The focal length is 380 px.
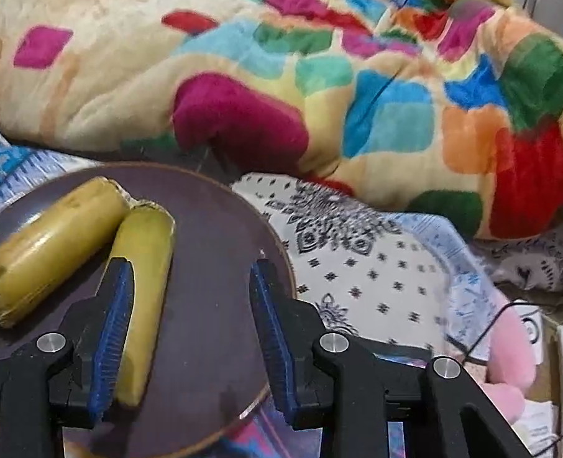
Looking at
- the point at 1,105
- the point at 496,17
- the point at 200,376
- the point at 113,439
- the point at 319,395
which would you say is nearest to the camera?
the point at 319,395

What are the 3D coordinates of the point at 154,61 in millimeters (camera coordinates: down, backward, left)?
(-217, -445, 159)

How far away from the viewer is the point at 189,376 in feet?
0.565

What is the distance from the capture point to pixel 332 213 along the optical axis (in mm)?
259

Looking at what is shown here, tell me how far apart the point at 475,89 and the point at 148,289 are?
1.866ft

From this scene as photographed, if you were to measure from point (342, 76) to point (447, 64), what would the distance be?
12.28 inches

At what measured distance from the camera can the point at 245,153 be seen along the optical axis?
0.405 metres

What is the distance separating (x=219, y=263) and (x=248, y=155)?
211 mm

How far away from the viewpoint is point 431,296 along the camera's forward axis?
0.241 m

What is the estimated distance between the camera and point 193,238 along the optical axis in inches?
8.97

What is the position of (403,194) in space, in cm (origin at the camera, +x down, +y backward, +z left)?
(-3.6, -43.2, -14.3)

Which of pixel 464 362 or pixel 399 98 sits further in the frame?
pixel 399 98

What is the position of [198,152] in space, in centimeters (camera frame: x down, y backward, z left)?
(-8.5, -41.5, 9.2)

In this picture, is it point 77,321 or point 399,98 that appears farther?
point 399,98

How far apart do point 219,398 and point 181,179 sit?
14.5 cm

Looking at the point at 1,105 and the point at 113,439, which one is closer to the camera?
the point at 113,439

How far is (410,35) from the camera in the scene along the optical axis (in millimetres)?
779

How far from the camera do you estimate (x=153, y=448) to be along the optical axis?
0.139m

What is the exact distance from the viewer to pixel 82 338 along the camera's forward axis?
7.6 cm

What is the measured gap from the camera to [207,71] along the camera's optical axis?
1.264 feet

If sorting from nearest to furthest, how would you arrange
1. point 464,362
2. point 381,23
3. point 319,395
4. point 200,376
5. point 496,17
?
point 319,395, point 200,376, point 464,362, point 496,17, point 381,23

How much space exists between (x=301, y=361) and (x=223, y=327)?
12.0 cm

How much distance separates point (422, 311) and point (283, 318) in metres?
0.164
